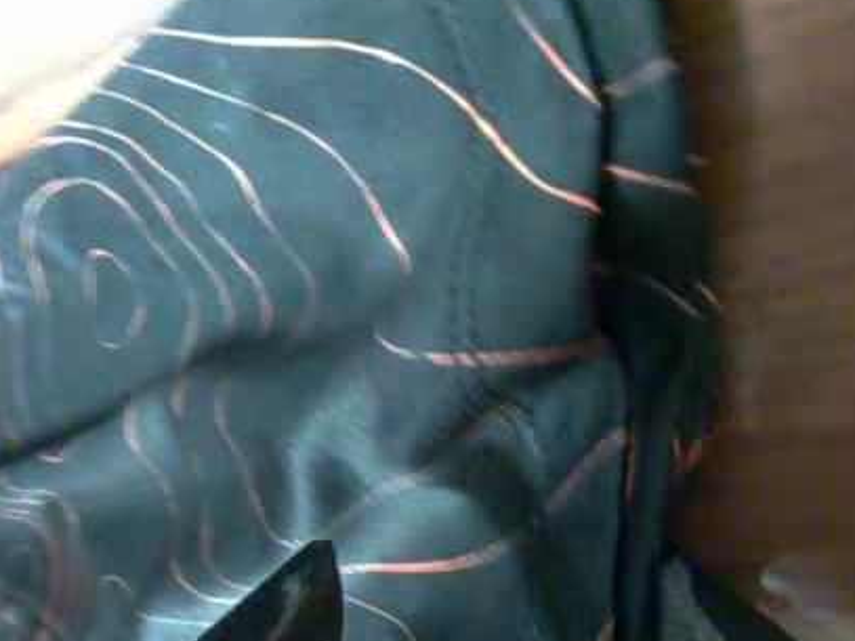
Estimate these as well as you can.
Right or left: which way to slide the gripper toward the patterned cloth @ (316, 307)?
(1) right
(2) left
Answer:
(2)
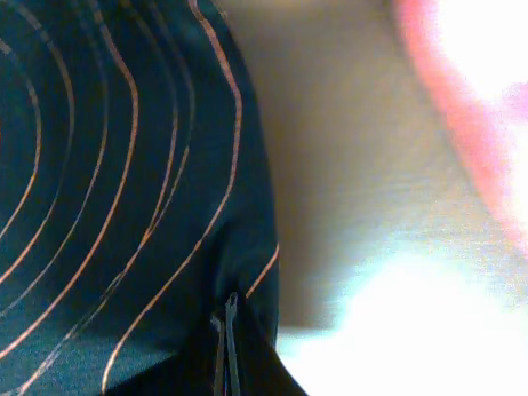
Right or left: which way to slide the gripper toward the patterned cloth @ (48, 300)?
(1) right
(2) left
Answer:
(2)
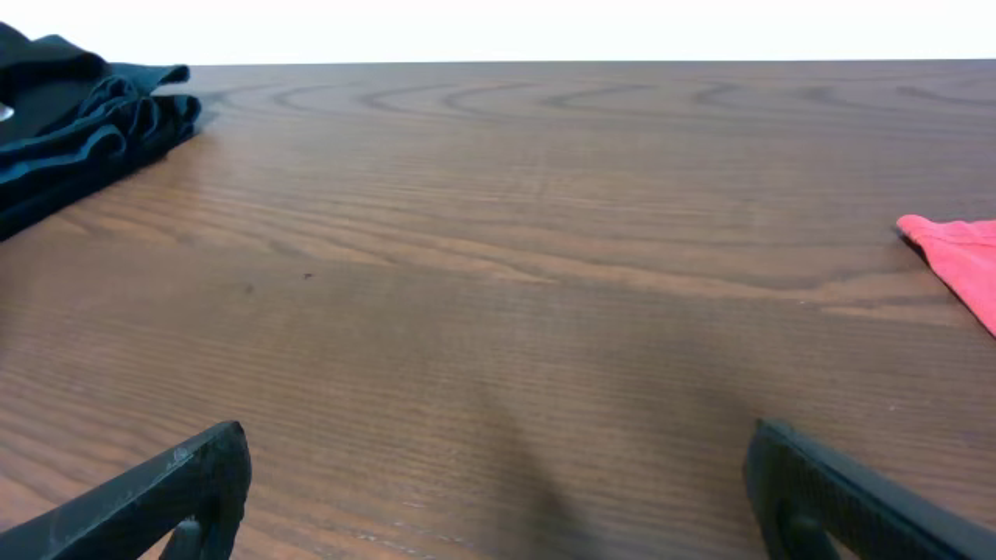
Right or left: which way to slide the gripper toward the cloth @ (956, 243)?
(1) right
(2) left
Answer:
(1)
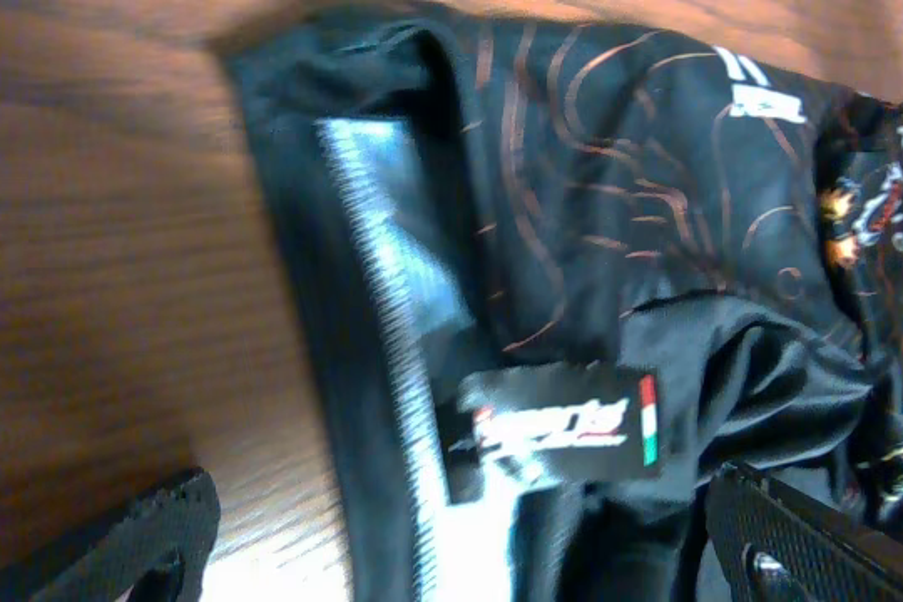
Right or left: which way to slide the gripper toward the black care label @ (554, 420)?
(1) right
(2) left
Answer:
(1)
